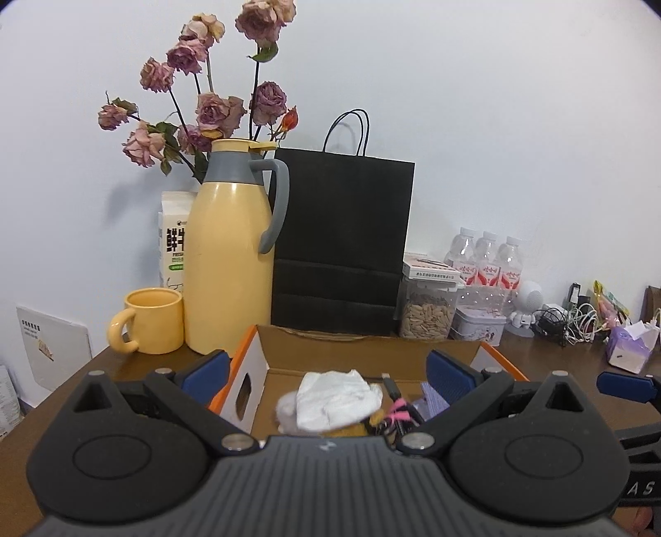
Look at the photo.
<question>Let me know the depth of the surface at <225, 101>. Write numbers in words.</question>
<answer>Thirty-nine centimetres</answer>
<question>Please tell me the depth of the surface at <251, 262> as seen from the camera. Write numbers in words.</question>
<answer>Forty-one centimetres</answer>
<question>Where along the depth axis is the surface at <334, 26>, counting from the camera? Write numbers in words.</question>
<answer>Fifty-three centimetres</answer>
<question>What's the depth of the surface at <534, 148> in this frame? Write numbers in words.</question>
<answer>Sixty centimetres</answer>
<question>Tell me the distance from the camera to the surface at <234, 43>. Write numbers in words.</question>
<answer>Fifty-four centimetres</answer>
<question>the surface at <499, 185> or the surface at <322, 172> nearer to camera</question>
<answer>The surface at <322, 172></answer>
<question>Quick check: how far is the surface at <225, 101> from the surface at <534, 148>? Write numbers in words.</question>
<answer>Seventy centimetres</answer>
